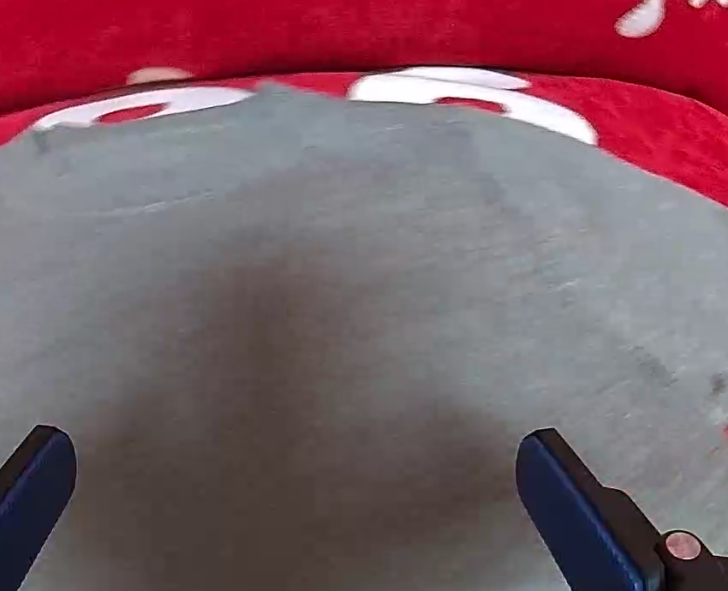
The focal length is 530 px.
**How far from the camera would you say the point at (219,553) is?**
around 0.134 m

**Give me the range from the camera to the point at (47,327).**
around 0.174 m

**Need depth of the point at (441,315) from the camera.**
around 0.187 m

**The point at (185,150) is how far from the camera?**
around 0.244 m

